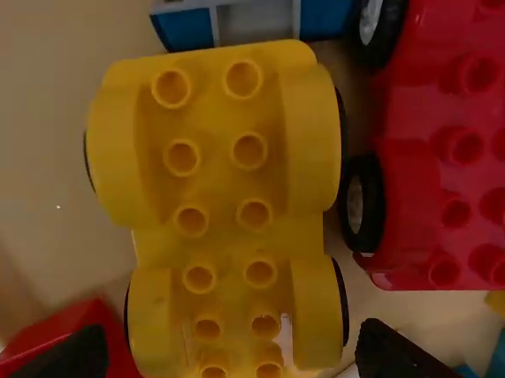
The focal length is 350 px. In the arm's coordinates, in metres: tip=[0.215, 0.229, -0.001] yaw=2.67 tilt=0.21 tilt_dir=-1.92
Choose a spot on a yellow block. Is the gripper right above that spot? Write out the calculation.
Yellow block: at (215, 152)
Where the gripper would land: (233, 336)
Gap right in the picture: about -0.004 m
Gap up in the picture: about 0.051 m
Picture right, in the arm's axes = (cos(yaw), sin(yaw)) = (cos(2.67), sin(2.67)) = (-0.891, 0.454)
Picture up, in the arm's axes = (-sin(yaw), cos(yaw)) = (-0.454, -0.891)
Move = gap right * picture right + gap up * picture up = -0.004 * (-0.891, 0.454) + 0.051 * (-0.454, -0.891) = (-0.020, -0.047) m
Target = tip + move = (0.215, 0.229) + (-0.020, -0.047) = (0.195, 0.182) m
Distance to move = sqrt((-0.020)^2 + (-0.047)^2) = 0.051 m
Lined up (within 0.02 m)? 0.051 >= 0.02, so no
